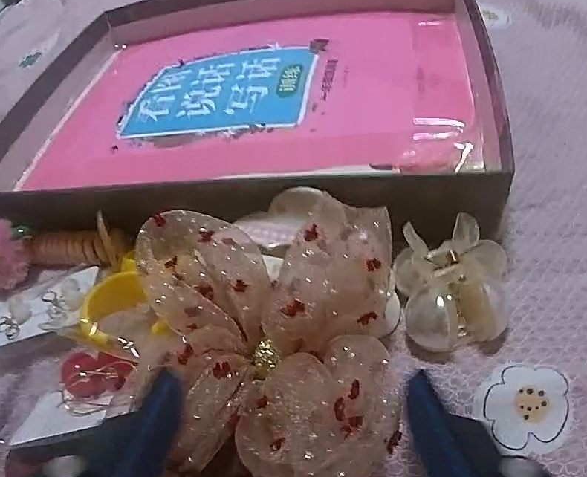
Taking 25 centimetres as the threshold, is the spot at pixel (579, 256) beyond it from the camera? Answer: no
Taking 30 centimetres as the threshold, is the spot at pixel (198, 377) beyond it from the camera? Answer: no
Taking 6 centimetres as the threshold, is the gauze bow at (274, 334) beyond it from the camera? Answer: yes
